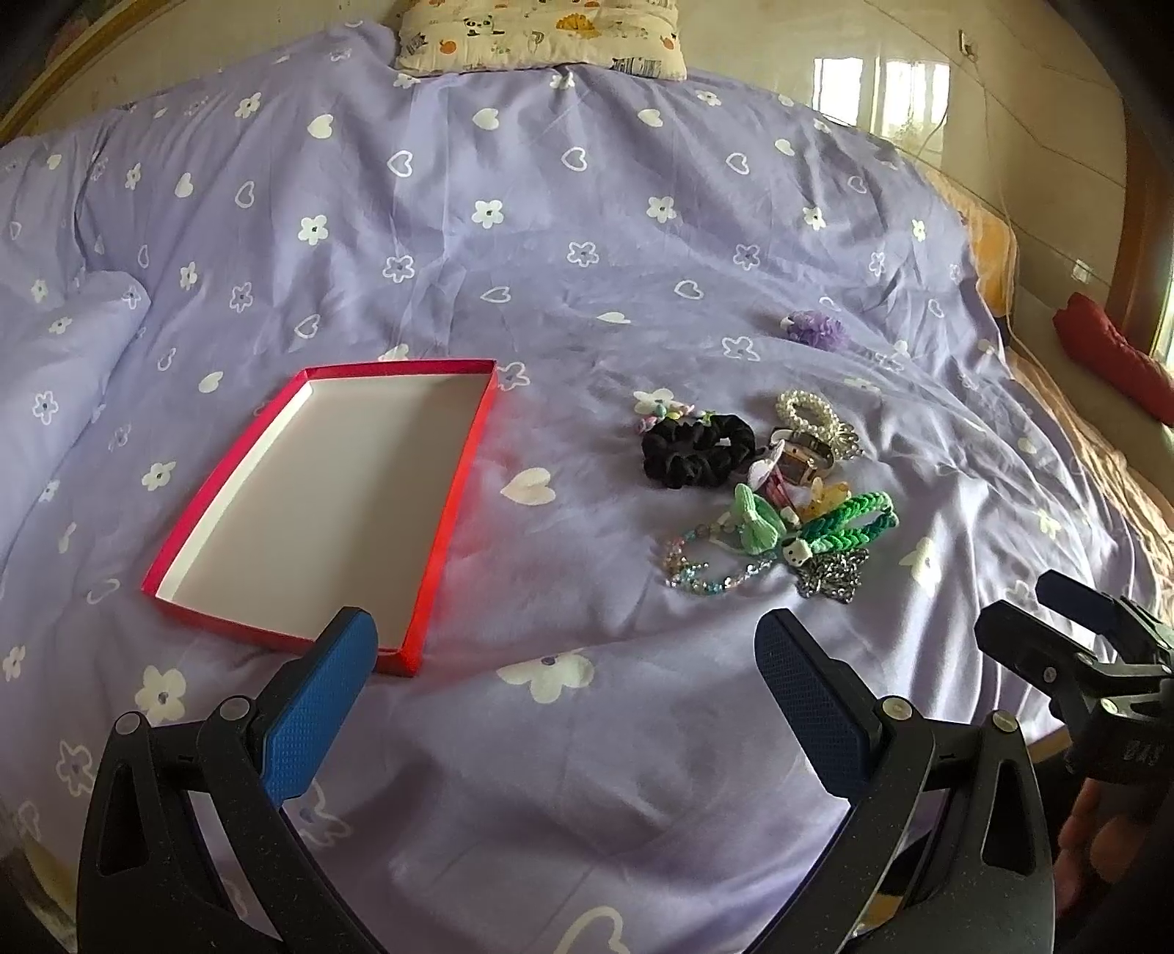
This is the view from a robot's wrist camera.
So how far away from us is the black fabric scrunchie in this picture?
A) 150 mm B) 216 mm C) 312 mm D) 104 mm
C)
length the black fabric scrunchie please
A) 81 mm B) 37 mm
A)
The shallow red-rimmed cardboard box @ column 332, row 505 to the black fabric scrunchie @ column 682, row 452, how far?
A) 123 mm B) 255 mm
B)
